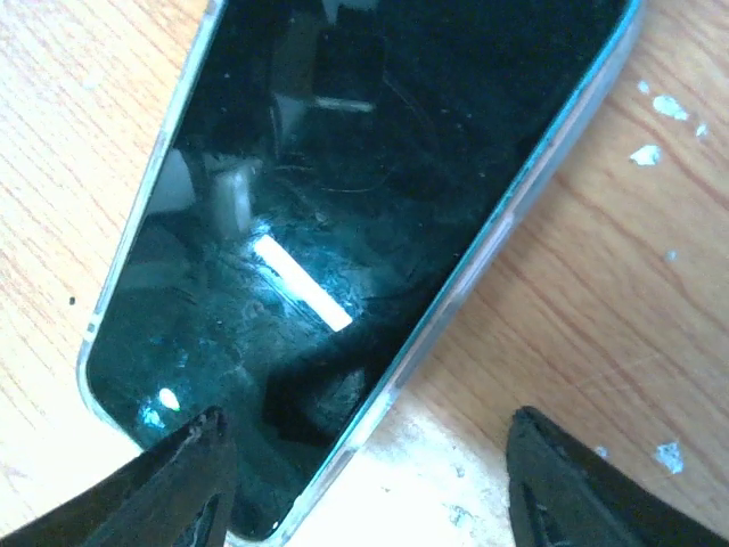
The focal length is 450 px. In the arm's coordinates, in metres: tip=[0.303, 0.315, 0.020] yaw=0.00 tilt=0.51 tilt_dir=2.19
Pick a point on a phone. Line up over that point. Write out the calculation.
Phone: at (353, 153)
Going straight down, the gripper lands at: (372, 421)
Gap right in the picture ~ -0.002 m
Gap up in the picture ~ 0.057 m
Picture right, in the arm's axes = (cos(yaw), sin(yaw)) = (cos(0.00), sin(0.00)) = (1.000, 0.000)
Picture up, in the arm's axes = (-sin(yaw), cos(yaw)) = (0.000, 1.000)
Move = gap right * picture right + gap up * picture up = -0.002 * (1.000, 0.000) + 0.057 * (0.000, 1.000) = (-0.002, 0.057) m
Goal = tip + move = (0.303, 0.315) + (-0.002, 0.057) = (0.301, 0.372) m
Length of the move = sqrt((-0.002)**2 + 0.057**2) = 0.057 m
Lined up already (within 0.02 m)? 0.057 >= 0.02, so no
